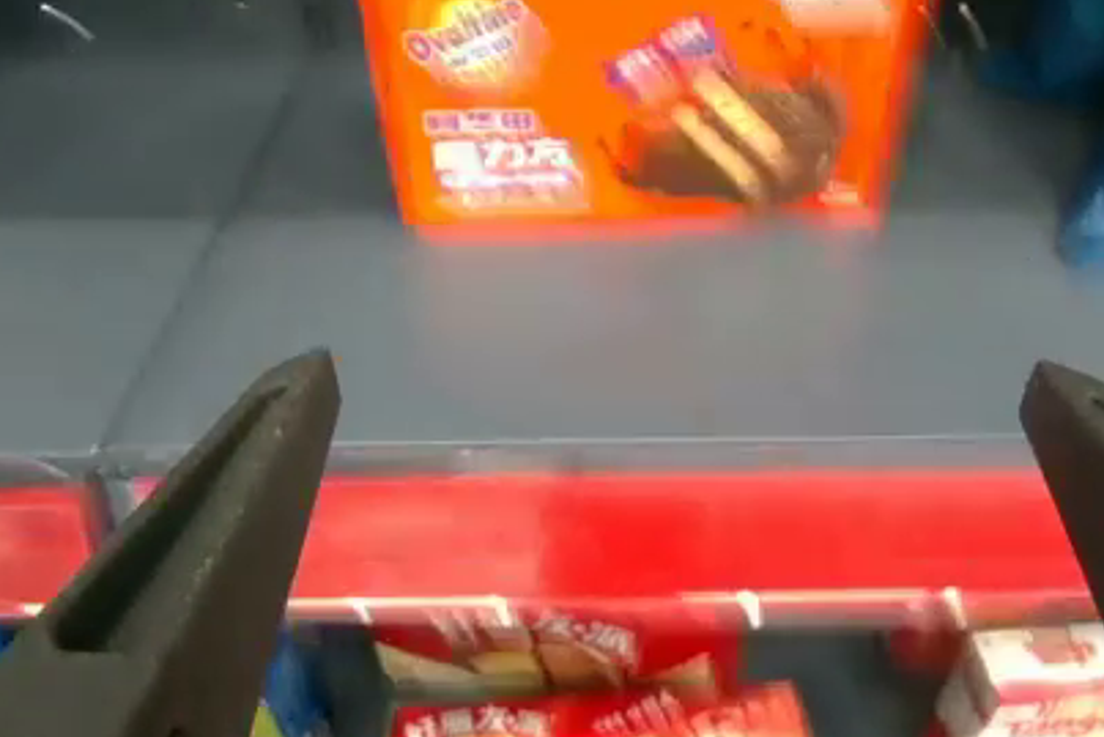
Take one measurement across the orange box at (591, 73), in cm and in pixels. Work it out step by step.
Real span ≈ 18.2 cm
Opposite edges: (373, 73), (913, 73)
Apparent span = 913 − 373 = 540 px
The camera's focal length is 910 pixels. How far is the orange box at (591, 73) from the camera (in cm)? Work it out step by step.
Depth = focal length × real span / apparent span = 910 × 18.2 / 540 = 30.7 cm
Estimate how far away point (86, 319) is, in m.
0.295
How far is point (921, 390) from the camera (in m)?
0.276
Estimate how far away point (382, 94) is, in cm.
29.8
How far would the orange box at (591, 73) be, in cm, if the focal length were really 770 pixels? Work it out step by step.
Depth = focal length × real span / apparent span = 770 × 18.2 / 540 = 26.0 cm
